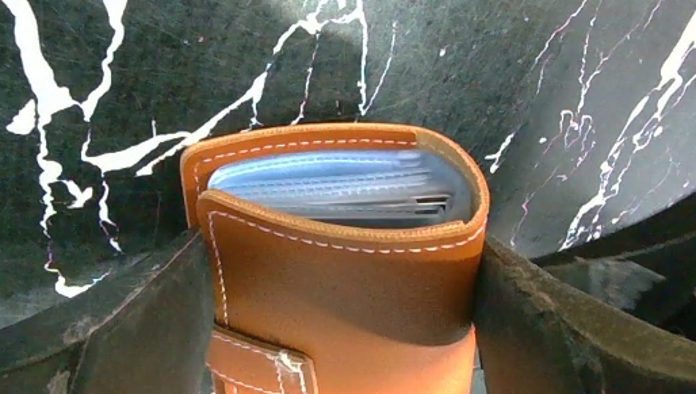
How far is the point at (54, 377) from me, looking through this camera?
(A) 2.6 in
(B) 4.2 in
(A) 2.6 in
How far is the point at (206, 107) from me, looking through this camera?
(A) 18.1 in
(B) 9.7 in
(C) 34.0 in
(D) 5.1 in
(D) 5.1 in
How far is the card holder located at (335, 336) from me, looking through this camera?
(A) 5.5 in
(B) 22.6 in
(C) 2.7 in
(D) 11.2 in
(A) 5.5 in
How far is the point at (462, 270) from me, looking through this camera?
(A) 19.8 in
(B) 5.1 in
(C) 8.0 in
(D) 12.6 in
(B) 5.1 in
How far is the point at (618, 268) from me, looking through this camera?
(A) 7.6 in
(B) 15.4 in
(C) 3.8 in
(A) 7.6 in
